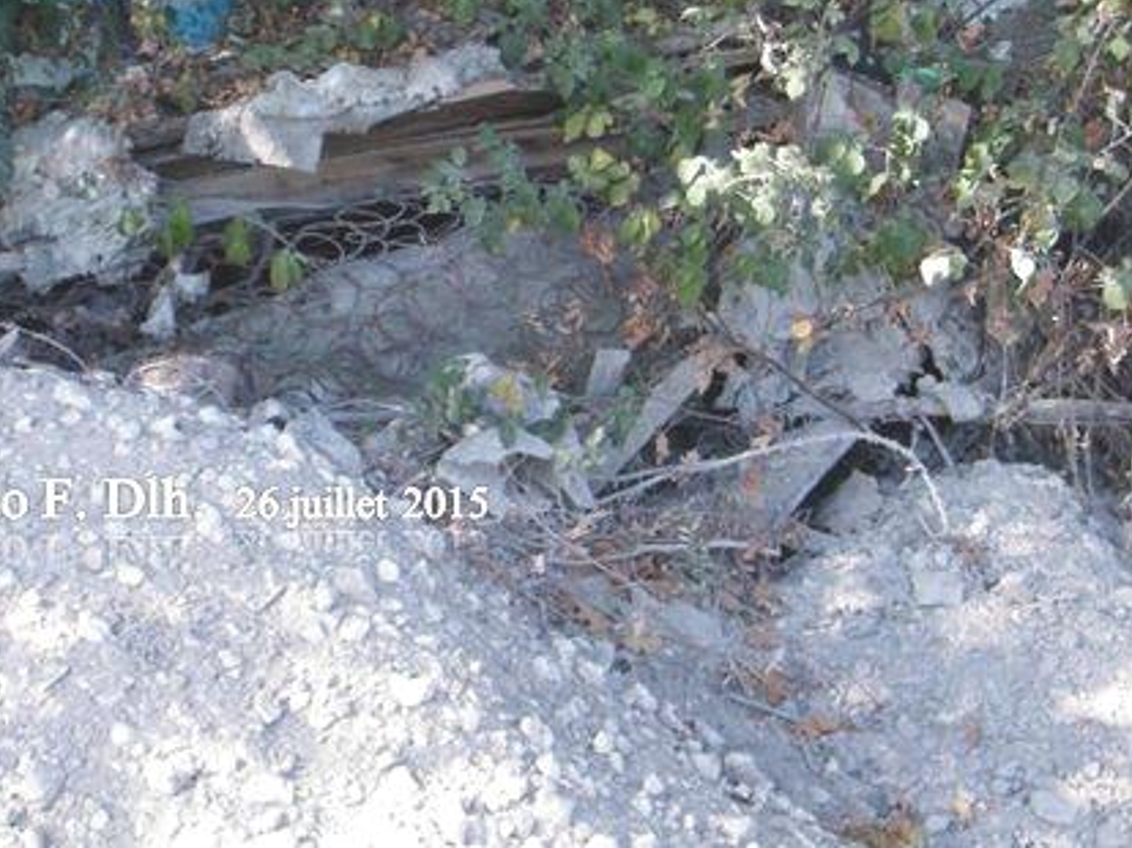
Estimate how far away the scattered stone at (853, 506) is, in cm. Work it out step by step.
Edge pixels: (876, 478), (826, 530)
Actual size ≈ 13.7 cm
Size in pixels = √((876 − 826)² + (530 − 478)²) = 72 px
Focal length ≈ 1920 px
Depth = focal length × actual size ÷ size in pixels = 1920 × 13.7 ÷ 72 = 365.3 cm
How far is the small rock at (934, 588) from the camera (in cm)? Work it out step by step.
Edge pixels: (911, 587), (963, 587)
Actual size ≈ 9.0 cm
Size in pixels = 963 − 911 = 52 px
Depth = focal length × actual size ÷ size in pixels = 1920 × 9.0 ÷ 52 = 332.3 cm
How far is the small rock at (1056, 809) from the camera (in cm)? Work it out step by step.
Edge pixels: (1028, 805), (1078, 805)
Actual size ≈ 7.9 cm
Size in pixels = 1078 − 1028 = 50 px
Depth = focal length × actual size ÷ size in pixels = 1920 × 7.9 ÷ 50 = 303.4 cm
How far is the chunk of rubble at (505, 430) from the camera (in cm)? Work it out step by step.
Edge pixels: (435, 466), (594, 496)
Actual size ≈ 28.2 cm
Size in pixels = √((594 − 435)² + (496 − 466)²) = 162 px
Depth = focal length × actual size ÷ size in pixels = 1920 × 28.2 ÷ 162 = 334.2 cm
